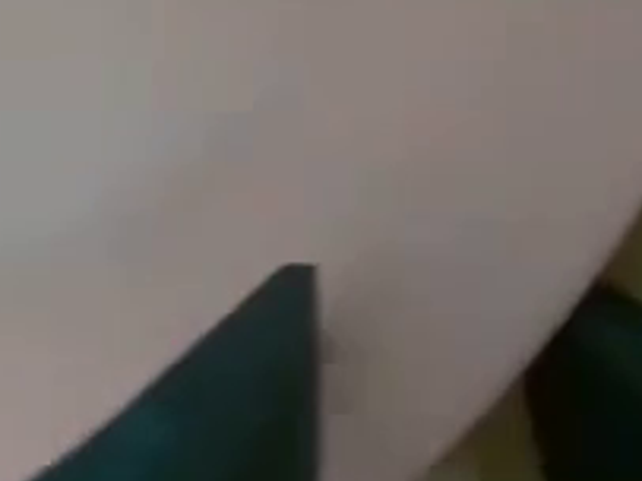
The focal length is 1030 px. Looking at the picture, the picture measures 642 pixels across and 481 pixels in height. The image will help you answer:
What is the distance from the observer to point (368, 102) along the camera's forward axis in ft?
0.371

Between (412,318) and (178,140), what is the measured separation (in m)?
0.038

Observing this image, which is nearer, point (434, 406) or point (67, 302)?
point (434, 406)

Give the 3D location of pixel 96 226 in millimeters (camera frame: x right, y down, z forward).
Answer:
(-28, -2, 129)

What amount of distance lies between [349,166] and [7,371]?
5.2 centimetres

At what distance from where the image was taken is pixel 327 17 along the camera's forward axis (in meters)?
0.115

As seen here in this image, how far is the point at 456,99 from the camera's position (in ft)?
0.353

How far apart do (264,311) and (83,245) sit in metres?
0.046

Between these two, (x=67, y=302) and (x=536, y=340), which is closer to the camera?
(x=536, y=340)

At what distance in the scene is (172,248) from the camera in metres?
0.124

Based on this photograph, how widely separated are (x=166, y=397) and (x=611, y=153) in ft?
0.163

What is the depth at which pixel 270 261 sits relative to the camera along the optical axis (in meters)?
0.118

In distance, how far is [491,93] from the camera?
106mm

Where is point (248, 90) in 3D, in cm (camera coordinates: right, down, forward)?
(-0.9, -1.8, 12.0)

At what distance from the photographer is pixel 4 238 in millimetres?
134

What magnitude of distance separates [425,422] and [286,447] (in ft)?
0.098

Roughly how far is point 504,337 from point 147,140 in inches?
2.01

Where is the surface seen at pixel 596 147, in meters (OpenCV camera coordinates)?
(0.027, -0.009, 0.099)

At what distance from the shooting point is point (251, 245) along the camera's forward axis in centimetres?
12.0

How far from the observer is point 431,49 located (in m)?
0.109
